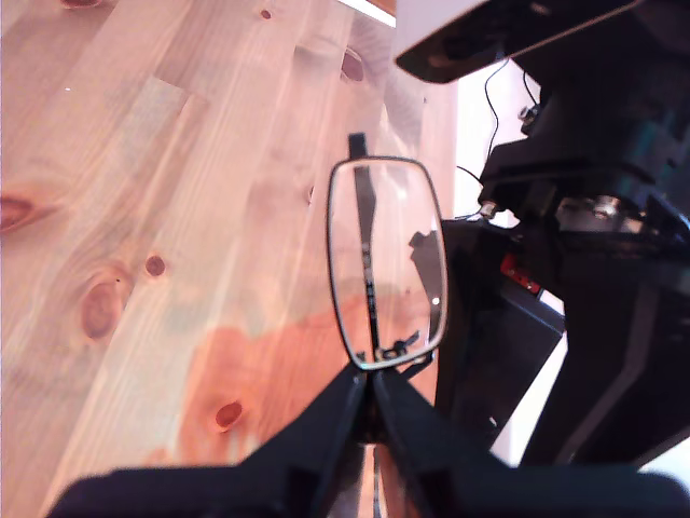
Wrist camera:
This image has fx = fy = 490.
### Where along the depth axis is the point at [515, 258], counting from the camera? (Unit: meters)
Around 0.175 meters.

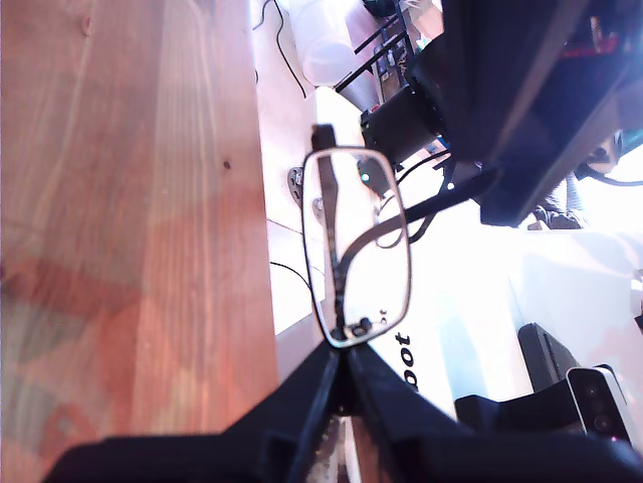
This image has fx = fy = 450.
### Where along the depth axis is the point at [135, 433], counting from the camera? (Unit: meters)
Around 0.198 meters.

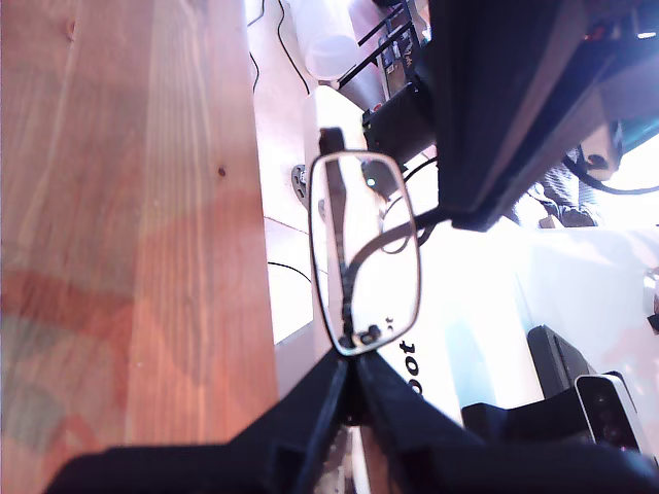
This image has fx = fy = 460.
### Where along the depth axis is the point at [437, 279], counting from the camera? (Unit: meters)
Around 0.454 meters.

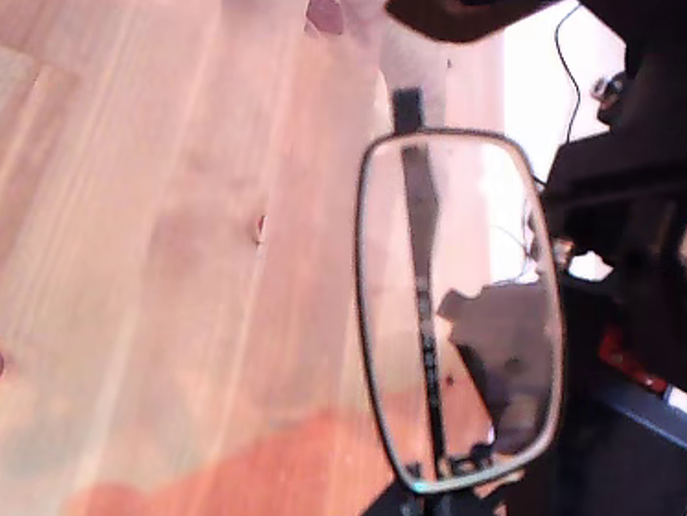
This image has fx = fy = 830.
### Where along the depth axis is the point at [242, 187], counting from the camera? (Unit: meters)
Around 0.401 meters.

